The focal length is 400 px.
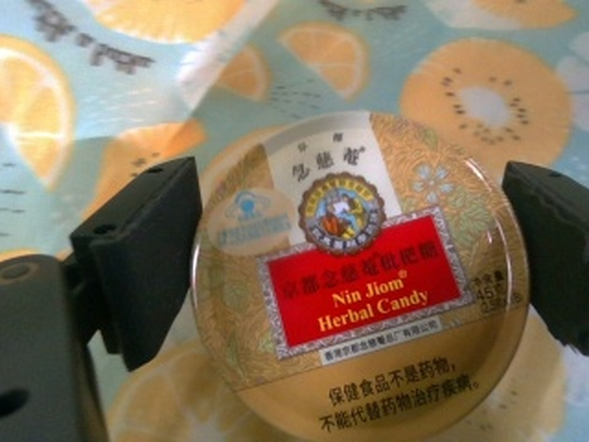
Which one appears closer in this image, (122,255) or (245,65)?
(122,255)

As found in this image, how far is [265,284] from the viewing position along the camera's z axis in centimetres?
7.4

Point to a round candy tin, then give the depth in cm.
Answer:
(359, 284), 7.2 cm

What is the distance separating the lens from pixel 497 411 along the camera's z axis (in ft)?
0.299

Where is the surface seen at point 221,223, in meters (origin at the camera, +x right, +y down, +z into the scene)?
(-0.014, 0.001, 0.077)

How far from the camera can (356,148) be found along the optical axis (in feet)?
0.247

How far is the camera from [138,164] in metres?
0.128

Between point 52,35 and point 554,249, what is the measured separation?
0.567 feet

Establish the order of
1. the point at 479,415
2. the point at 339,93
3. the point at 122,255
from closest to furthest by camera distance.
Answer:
the point at 122,255, the point at 479,415, the point at 339,93

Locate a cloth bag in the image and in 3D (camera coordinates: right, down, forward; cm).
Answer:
[521, 102], at (6.7, -3.5, 11.3)

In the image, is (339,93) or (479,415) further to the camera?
(339,93)

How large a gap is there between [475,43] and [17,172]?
151 mm

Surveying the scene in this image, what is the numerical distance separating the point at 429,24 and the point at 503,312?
3.90 inches

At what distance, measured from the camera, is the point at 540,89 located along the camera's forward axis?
0.113 m

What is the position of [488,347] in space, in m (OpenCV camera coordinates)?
(0.034, 0.022, 0.067)

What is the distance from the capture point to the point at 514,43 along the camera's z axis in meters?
0.119

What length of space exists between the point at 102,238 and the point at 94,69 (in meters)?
0.102

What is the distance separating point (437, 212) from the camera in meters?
0.072

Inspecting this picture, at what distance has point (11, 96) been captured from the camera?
0.471ft
